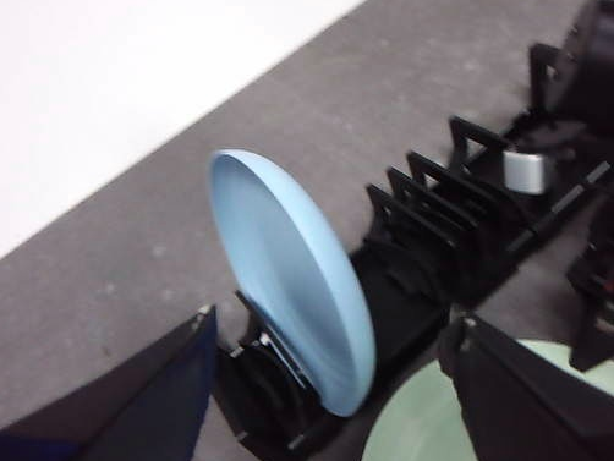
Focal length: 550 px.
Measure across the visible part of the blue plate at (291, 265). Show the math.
True size ~ 18.5 cm
Edge pixels: (219, 152), (368, 390)
Size in the image = sqrt((368 - 219)**2 + (390 - 152)**2) = 281 px
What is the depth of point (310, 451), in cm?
41.0
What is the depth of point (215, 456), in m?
0.440
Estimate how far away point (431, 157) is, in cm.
57.1
